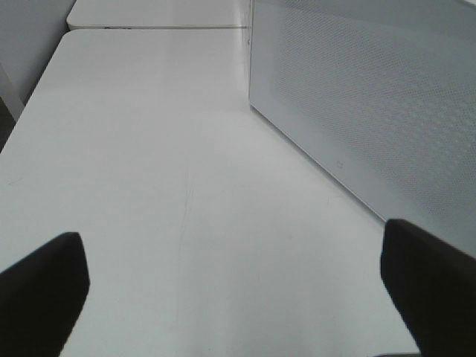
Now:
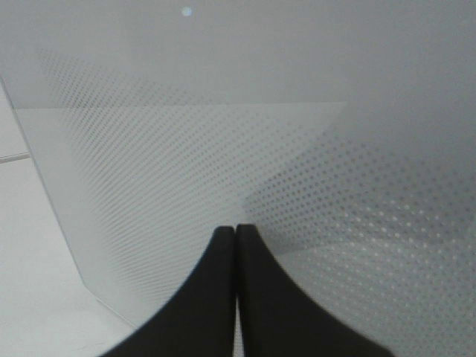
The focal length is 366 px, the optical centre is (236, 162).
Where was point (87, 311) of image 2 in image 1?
[247, 110]
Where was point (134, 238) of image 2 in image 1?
[294, 64]
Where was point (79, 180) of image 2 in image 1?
[275, 32]
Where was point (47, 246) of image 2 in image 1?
[226, 76]
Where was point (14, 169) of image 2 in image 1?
[203, 29]
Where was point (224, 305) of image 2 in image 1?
on the gripper
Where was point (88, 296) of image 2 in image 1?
[247, 104]
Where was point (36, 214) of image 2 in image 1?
[218, 58]
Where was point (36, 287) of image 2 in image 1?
[221, 94]
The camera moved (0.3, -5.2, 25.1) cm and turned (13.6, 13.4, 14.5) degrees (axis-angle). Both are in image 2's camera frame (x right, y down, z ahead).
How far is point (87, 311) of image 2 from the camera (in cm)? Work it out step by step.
In image 1: (247, 110)
Lens distortion: small
Without the rotation = (247, 110) rotated by (-13.6, -13.4, -14.5) degrees = (158, 207)
Disparity in y = 207 - 311 = -104 px
Pixels from centre = 207 - 162 = 45 px
Depth = (focal length × move down - pixels from centre × move ahead) / disparity = (366 × (-5.2) - 45 × 25.1) / (-104) = (-1903.2 - 1129.5) / (-104) = -3032.7 / (-104) = 29.2 cm
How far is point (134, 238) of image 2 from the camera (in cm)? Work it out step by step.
In image 1: (294, 64)
Lens distortion: small
Without the rotation = (294, 64) rotated by (-13.6, -13.4, -14.5) degrees = (193, 153)
Disparity in y = 153 - 238 = -85 px
Pixels from centre = 153 - 162 = -9 px
Depth = (focal length × move down - pixels from centre × move ahead) / disparity = (366 × (-5.2) - (-9) × 25.1) / (-85) = (-1903.2 - (-225.9)) / (-85) = -1677.3 / (-85) = 19.7 cm
